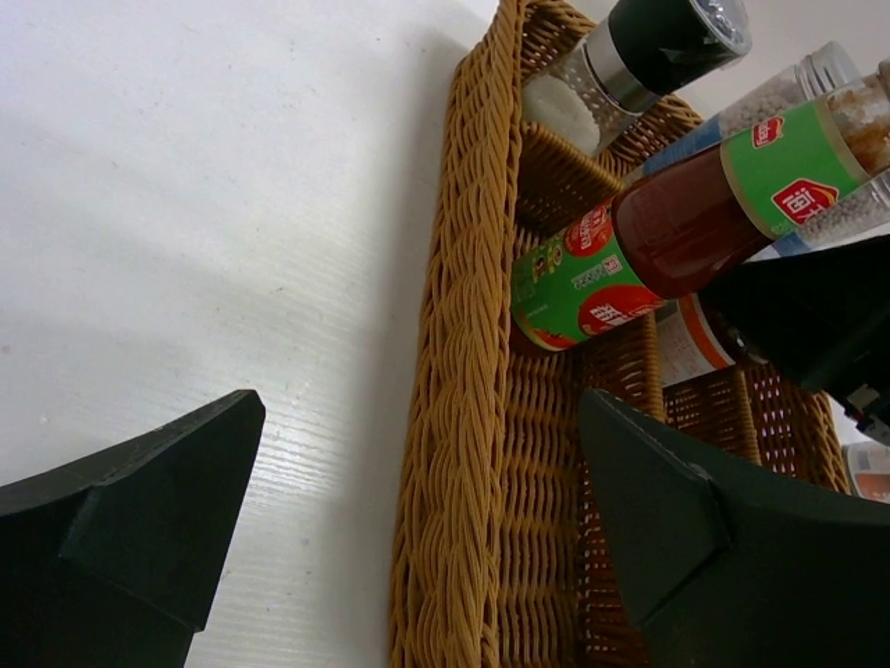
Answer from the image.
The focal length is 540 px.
- From the wrist camera, does the sauce bottle seen at x=690, y=221 show up left or right of the gripper? Reply in plain English.
- The lateral correction needed for the sauce bottle seen at x=690, y=221 is to the right.
- if the hand moves 40 cm straight ahead, does it still fall short of the jar seen at x=654, y=48
Answer yes or no.
- No
- Tell me the along-axis distance from the gripper's tips to the sauce bottle seen at x=690, y=221. Reply in plain English.
- In the pointing direction, the distance still to close between the jaws and the sauce bottle seen at x=690, y=221 is 7.9 cm.
- Say whether the wicker tray seen at x=538, y=606 is less than 7.5 cm from the pincer tips. Answer yes or no.
- No
- Left/right offset of the jar seen at x=654, y=48 with respect to the end effector? Reply in plain English.
- In the left-right direction, the jar seen at x=654, y=48 is displaced from the claw by 10.5 cm to the right.
